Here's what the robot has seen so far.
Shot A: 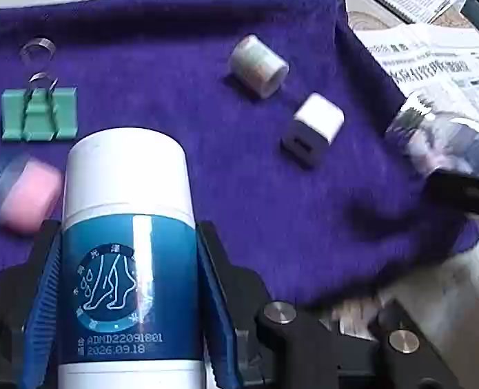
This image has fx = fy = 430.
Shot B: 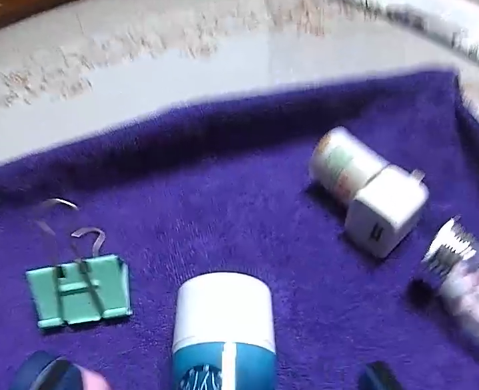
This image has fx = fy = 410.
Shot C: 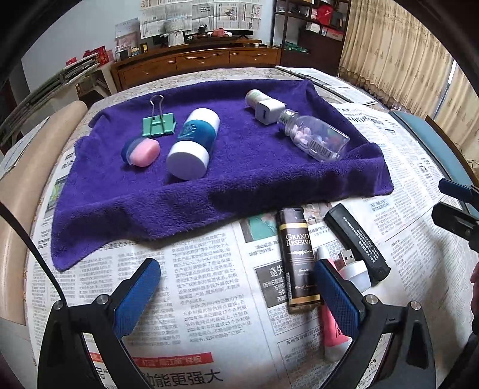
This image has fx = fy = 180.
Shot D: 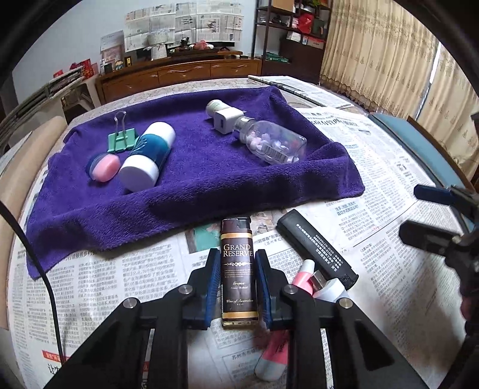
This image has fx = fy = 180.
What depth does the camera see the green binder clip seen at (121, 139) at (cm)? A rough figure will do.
19
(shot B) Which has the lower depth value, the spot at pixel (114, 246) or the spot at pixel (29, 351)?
spot at pixel (29, 351)
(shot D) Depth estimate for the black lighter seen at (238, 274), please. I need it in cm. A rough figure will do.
11
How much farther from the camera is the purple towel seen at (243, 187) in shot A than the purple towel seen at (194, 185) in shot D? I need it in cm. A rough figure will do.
12
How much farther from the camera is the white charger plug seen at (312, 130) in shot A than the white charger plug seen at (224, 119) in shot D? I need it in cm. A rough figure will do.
4
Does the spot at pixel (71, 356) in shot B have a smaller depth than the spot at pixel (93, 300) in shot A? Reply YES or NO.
NO
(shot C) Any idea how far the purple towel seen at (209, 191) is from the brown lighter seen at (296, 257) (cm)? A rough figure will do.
7
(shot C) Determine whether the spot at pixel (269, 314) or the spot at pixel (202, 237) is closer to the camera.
spot at pixel (269, 314)
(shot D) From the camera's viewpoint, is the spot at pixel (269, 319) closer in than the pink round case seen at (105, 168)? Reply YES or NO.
YES
